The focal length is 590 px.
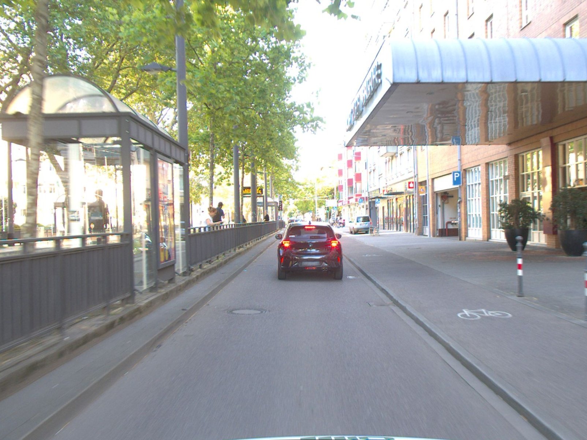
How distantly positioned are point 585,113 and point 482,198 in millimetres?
12089

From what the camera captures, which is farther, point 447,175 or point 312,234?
point 447,175

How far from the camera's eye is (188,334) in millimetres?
8280

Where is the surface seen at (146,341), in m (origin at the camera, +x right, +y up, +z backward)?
(-1.74, -1.37, -7.11)

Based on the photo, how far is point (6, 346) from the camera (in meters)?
4.90

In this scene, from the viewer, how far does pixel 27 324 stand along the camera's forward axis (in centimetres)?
529

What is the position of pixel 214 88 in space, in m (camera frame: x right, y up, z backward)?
(-2.61, 4.15, -19.75)

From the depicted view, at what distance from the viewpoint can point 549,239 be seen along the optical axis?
22.9 metres

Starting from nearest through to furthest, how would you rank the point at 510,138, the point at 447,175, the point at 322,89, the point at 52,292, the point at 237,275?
the point at 52,292 → the point at 237,275 → the point at 322,89 → the point at 510,138 → the point at 447,175

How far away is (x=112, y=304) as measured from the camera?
7544 millimetres

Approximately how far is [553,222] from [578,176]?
4867 millimetres

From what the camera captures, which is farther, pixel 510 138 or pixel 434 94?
pixel 510 138

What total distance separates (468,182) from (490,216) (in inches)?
167

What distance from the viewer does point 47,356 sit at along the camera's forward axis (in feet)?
17.7

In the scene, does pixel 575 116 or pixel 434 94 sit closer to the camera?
pixel 434 94

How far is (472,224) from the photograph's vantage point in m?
32.8

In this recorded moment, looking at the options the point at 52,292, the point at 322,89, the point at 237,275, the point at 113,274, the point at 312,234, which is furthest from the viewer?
the point at 322,89

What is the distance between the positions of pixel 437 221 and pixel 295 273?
2839 centimetres

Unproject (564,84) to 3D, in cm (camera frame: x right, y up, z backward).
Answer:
(664, 316, -1423)

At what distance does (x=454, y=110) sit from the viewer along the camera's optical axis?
57.3ft

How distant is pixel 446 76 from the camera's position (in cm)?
1406

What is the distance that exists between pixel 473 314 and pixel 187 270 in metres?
5.98

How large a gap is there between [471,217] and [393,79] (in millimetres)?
20289
